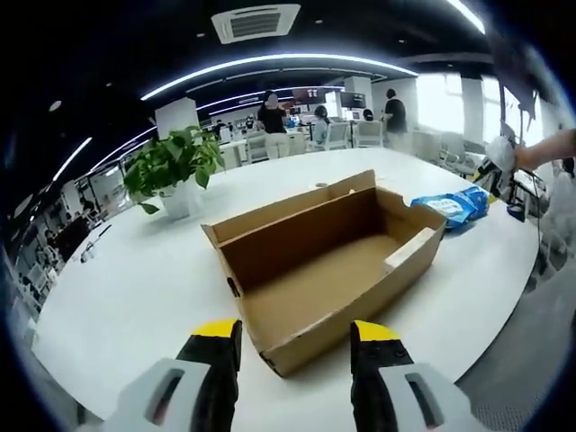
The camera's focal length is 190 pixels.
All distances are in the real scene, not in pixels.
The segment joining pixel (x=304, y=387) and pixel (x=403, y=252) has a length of 7.8 inches.
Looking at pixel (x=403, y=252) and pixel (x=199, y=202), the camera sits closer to pixel (x=403, y=252).
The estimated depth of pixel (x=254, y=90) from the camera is 176.2 inches.
